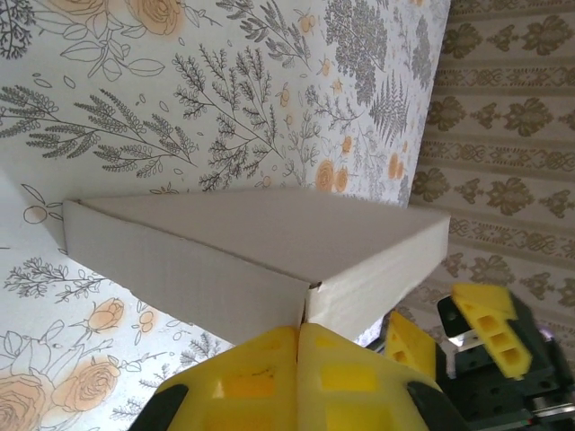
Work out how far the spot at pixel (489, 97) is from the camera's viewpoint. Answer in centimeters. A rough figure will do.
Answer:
Roughly 64 centimeters
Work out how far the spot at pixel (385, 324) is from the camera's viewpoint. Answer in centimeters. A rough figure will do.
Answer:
Roughly 70 centimeters
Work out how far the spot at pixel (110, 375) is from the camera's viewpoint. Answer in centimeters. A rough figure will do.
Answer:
Roughly 19 centimeters
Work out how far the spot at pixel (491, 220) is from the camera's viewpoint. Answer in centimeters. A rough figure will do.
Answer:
Roughly 62 centimeters
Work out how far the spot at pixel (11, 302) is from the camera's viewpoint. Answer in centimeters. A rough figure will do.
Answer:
Roughly 15 centimeters
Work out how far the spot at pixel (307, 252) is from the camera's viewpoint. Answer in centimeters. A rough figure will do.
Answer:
Roughly 12 centimeters
